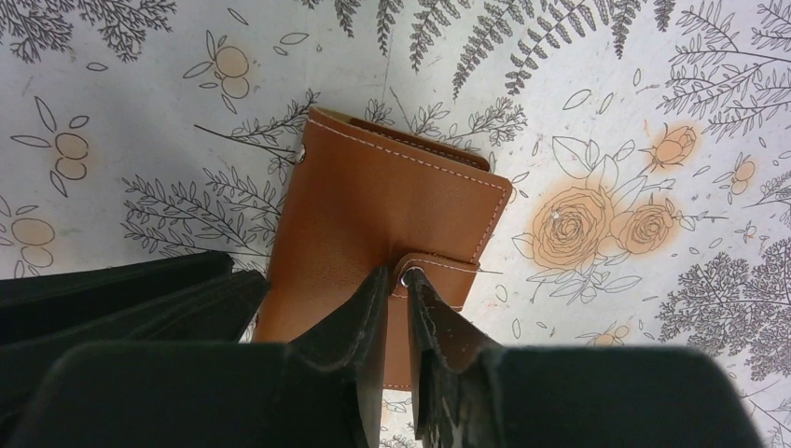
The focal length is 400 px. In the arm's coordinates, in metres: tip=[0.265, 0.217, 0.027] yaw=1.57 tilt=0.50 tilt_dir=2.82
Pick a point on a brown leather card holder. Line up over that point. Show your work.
Brown leather card holder: pixel (396, 200)
Where the gripper would land: (396, 275)
Offset right in the picture ≈ 0.001 m
Offset up in the picture ≈ 0.028 m
Picture right, in the arm's axes = (cos(yaw), sin(yaw)) = (cos(1.57), sin(1.57)) = (0.001, 1.000)
Picture up, in the arm's axes = (-sin(yaw), cos(yaw)) = (-1.000, 0.001)
Move = offset right × picture right + offset up × picture up = 0.001 × (0.001, 1.000) + 0.028 × (-1.000, 0.001) = (-0.028, 0.001) m
Target = tip + move = (0.265, 0.217) + (-0.028, 0.001) = (0.237, 0.218) m
Length of the move = √((-0.028)² + 0.001²) = 0.028 m
Lined up already (within 0.02 m)? 0.028 ≥ 0.02, so no
